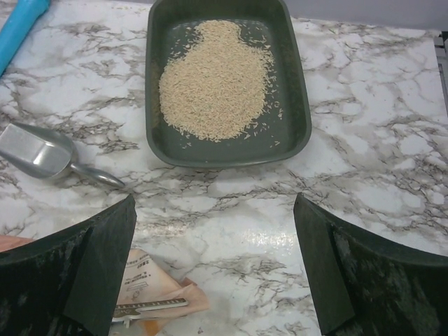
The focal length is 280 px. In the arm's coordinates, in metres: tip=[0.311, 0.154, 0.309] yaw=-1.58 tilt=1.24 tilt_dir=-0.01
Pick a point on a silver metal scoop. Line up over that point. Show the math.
Silver metal scoop: at (44, 153)
Spot straight below the gripper: (223, 251)
Error right in the picture ≈ -0.306 m
Error up in the picture ≈ 0.162 m
Picture right, in the arm's axes = (cos(yaw), sin(yaw)) = (cos(-1.58), sin(-1.58)) = (-0.009, -1.000)
Picture up, in the arm's axes = (-sin(yaw), cos(yaw)) = (1.000, -0.009)
Move = error right × picture right + error up × picture up = -0.306 × (-0.009, -1.000) + 0.162 × (1.000, -0.009) = (0.165, 0.305) m
New position = tip + move = (0.311, 0.154) + (0.165, 0.305) = (0.476, 0.459) m
Length of the move = √(0.165² + 0.305²) = 0.347 m
Already lined up (within 0.02 m)? 0.347 ≥ 0.02, so no
